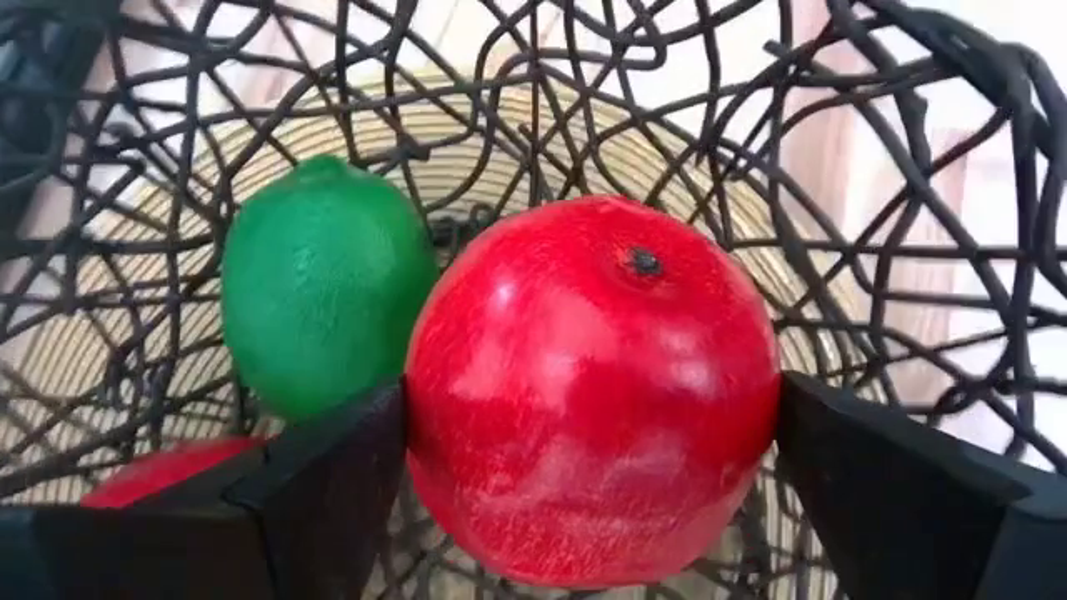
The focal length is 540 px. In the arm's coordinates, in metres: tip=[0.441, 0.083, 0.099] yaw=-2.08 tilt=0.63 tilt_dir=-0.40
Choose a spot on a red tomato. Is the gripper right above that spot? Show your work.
Red tomato: pixel (594, 355)
Where the gripper would land: (588, 399)
Offset right in the picture ≈ 0.001 m
Offset up in the picture ≈ 0.004 m
Picture right, in the arm's axes = (cos(yaw), sin(yaw)) = (cos(-2.08), sin(-2.08)) = (-0.487, -0.873)
Picture up, in the arm's axes = (-sin(yaw), cos(yaw)) = (0.873, -0.487)
Move = offset right × picture right + offset up × picture up = 0.001 × (-0.487, -0.873) + 0.004 × (0.873, -0.487) = (0.003, -0.003) m
Target = tip + move = (0.441, 0.083) + (0.003, -0.003) = (0.444, 0.080) m
Distance to move = √(0.003² + (-0.003)²) = 0.004 m
Lined up (within 0.02 m)? 0.004 < 0.02, so yes
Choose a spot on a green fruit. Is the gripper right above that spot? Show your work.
Green fruit: pixel (327, 257)
Where the gripper would land: (588, 399)
Offset right in the picture ≈ -0.072 m
Offset up in the picture ≈ 0.043 m
Picture right, in the arm's axes = (cos(yaw), sin(yaw)) = (cos(-2.08), sin(-2.08)) = (-0.487, -0.873)
Picture up, in the arm's axes = (-sin(yaw), cos(yaw)) = (0.873, -0.487)
Move = offset right × picture right + offset up × picture up = -0.072 × (-0.487, -0.873) + 0.043 × (0.873, -0.487) = (0.073, 0.042) m
Target = tip + move = (0.441, 0.083) + (0.073, 0.042) = (0.514, 0.125) m
Distance to move = √(0.073² + 0.042²) = 0.084 m
Lined up (within 0.02 m)? 0.084 ≥ 0.02, so no
